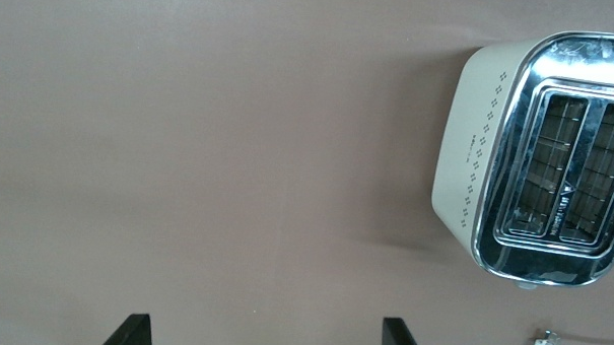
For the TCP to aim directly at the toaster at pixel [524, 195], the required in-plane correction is 26 centimetres right and 2 centimetres up.
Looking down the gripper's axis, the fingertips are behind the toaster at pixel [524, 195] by 25 centimetres.
